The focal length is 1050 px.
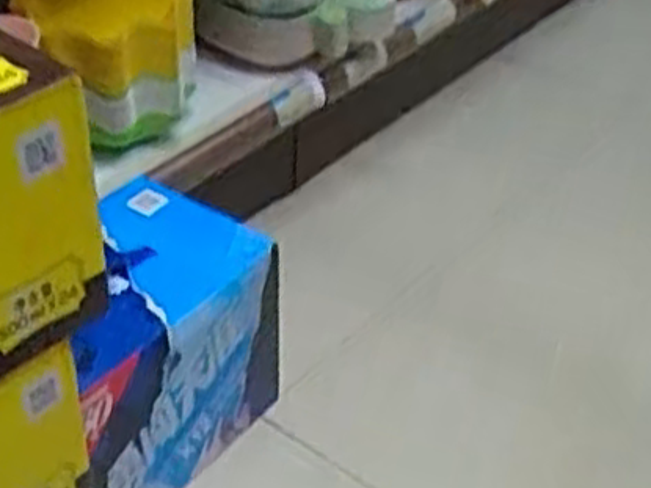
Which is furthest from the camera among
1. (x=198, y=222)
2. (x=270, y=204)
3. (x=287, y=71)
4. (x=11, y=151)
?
(x=270, y=204)

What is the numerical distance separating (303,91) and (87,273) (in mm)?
671

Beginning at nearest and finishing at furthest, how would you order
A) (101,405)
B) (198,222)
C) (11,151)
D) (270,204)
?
(11,151), (101,405), (198,222), (270,204)

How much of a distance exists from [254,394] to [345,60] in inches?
18.42

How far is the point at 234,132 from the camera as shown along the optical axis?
46.18 inches

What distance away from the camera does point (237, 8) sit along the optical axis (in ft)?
4.204

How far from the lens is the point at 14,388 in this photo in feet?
2.143

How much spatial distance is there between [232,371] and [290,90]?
0.420m

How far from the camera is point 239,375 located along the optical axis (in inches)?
39.27

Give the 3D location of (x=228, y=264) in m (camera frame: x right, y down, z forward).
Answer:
(-0.084, 0.018, 0.898)

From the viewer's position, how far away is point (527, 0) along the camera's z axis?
5.468 ft

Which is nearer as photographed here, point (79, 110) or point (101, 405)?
point (79, 110)

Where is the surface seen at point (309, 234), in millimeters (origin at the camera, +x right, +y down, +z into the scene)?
(-24, -13, 1497)

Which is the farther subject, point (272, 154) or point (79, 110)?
point (272, 154)

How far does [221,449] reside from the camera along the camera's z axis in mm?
1007

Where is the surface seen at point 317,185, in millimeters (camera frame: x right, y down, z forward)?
(-12, -79, 1446)

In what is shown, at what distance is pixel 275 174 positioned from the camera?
144.2cm

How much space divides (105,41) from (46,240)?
0.479 meters

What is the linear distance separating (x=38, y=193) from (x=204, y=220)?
0.400 meters

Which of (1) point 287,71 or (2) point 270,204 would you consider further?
(2) point 270,204

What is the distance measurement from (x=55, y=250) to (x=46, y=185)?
4.3cm

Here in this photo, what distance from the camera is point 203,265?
2.947 feet

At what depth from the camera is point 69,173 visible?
23.03 inches
